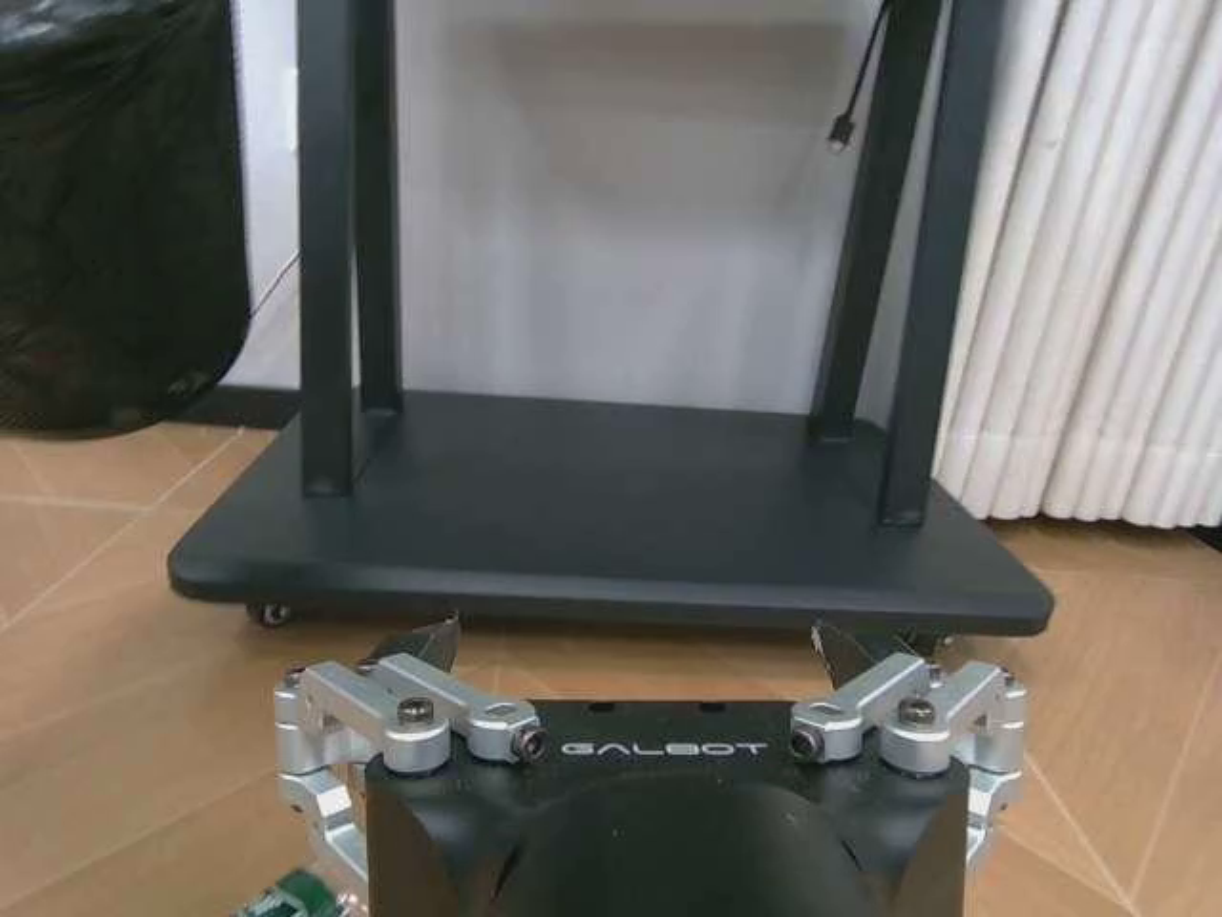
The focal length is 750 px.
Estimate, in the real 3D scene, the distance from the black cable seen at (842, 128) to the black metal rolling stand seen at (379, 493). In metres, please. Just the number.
0.565

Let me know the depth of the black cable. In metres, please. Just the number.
0.727

